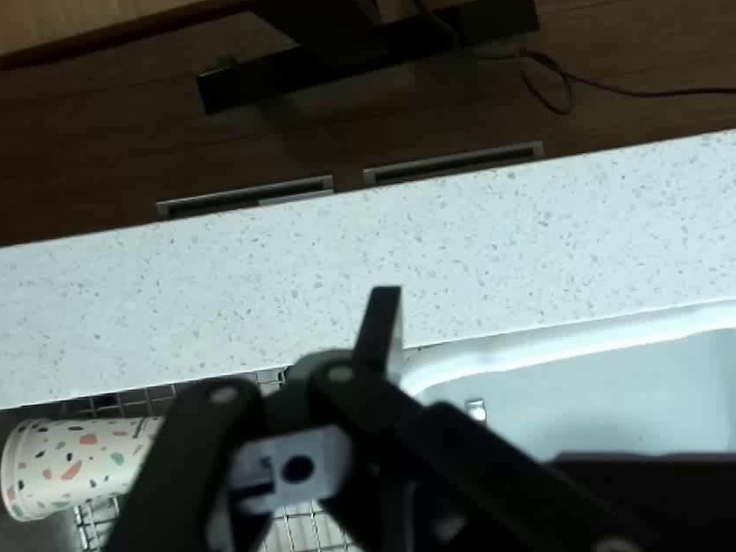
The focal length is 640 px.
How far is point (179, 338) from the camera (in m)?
0.392
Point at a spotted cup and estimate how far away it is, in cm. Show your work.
Pixel: (74, 464)
Edge pixels: (80, 419), (81, 504)
Span in pixels = sqrt((81 - 80)^2 + (504 - 419)^2) = 85 px
Actual span: about 7.3 cm
Distance = focal length * actual span / span in pixels = 640 * 7.3 / 85 = 55.0 cm
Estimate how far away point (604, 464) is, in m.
0.097
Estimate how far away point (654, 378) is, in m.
0.581
